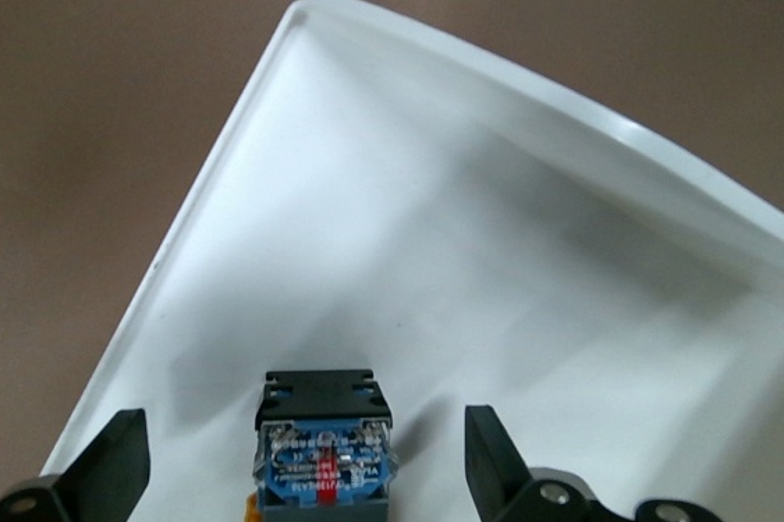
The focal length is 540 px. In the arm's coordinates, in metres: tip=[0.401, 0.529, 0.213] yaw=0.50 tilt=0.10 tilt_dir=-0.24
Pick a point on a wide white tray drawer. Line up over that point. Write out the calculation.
Wide white tray drawer: at (479, 247)
Going straight down, the gripper lands at: (306, 415)
Error right in the image ≈ 0.053 m
Error up in the image ≈ 0.050 m
Image right, in the arm's axes = (cos(yaw), sin(yaw)) = (cos(0.50), sin(0.50)) = (0.878, 0.479)
Image up, in the arm's axes = (-sin(yaw), cos(yaw)) = (-0.479, 0.878)
Move = error right × image right + error up × image up = 0.053 × (0.878, 0.479) + 0.050 × (-0.479, 0.878) = (0.023, 0.069) m
Target = tip + move = (0.401, 0.529) + (0.023, 0.069) = (0.424, 0.598) m
Length of the move = √(0.023² + 0.069²) = 0.073 m
Lined up to begin with (within 0.02 m)? 0.073 ≥ 0.02, so no
